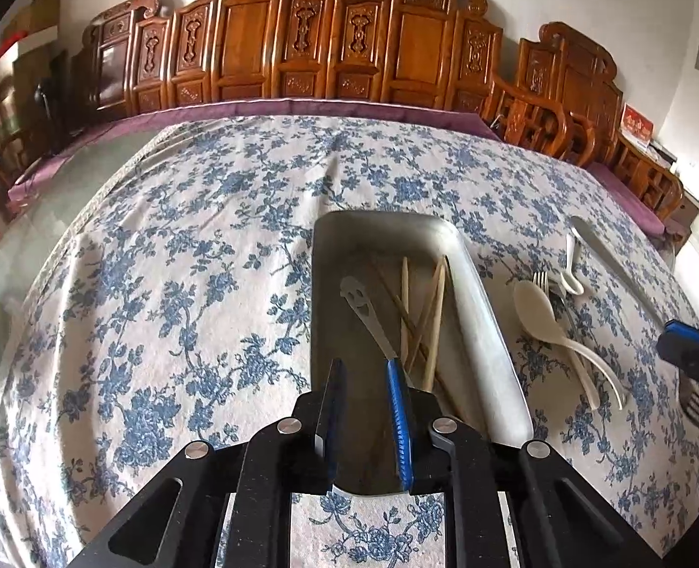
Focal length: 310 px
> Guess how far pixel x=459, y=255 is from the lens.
241 mm.
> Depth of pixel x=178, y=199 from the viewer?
340 mm.
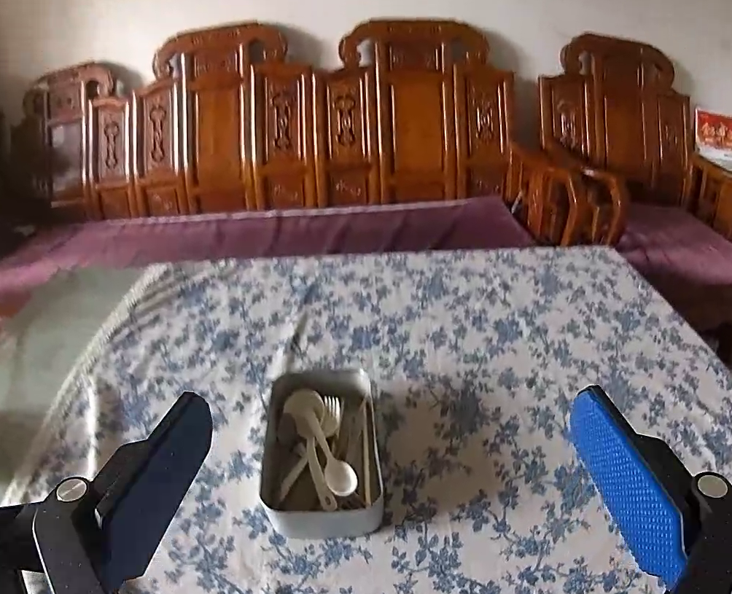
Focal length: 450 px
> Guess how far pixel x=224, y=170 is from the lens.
1495 mm.
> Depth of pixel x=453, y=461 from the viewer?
489 mm.
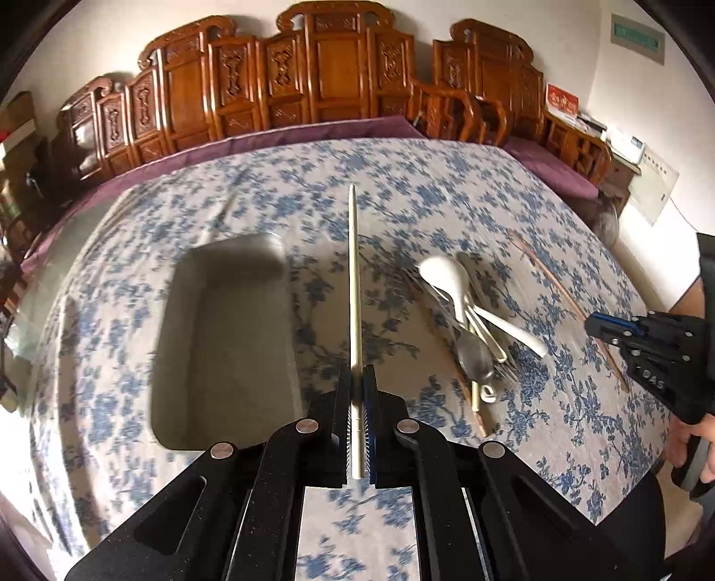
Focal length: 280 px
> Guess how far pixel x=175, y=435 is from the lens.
168 mm.
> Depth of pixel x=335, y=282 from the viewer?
297 mm.
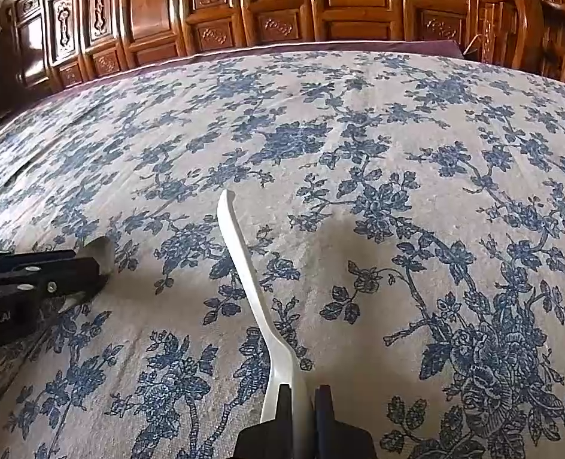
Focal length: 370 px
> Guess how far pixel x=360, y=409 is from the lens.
117 mm.
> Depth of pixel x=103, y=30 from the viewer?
1176 mm.
